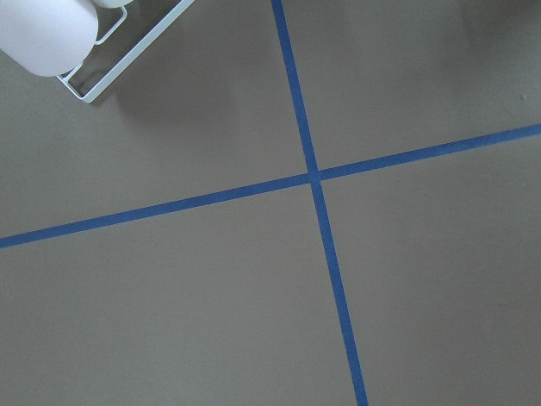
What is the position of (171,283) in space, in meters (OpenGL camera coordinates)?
(-0.096, -0.078, -0.388)

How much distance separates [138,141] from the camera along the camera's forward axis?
0.394 m

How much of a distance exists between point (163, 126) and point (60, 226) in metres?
0.142

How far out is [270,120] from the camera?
38.6 centimetres

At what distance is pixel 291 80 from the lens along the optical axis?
38.6 centimetres

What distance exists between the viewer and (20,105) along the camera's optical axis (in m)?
0.403

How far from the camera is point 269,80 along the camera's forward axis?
387 mm

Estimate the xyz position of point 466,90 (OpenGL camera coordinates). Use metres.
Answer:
(0.183, 0.106, -0.375)

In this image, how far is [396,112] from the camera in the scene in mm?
378

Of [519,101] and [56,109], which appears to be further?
[56,109]

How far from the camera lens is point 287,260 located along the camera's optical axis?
0.381m

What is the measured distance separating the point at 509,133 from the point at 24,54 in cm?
41.1

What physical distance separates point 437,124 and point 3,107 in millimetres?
429

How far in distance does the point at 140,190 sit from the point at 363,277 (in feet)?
0.756

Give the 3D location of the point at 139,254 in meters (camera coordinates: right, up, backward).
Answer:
(-0.127, -0.050, -0.391)

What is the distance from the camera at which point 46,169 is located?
39.9 cm

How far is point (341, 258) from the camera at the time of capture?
37.8cm

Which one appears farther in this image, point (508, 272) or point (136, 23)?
point (136, 23)

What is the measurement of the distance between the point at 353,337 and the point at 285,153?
0.185 meters

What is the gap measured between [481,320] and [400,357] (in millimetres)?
82

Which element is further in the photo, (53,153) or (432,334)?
(53,153)
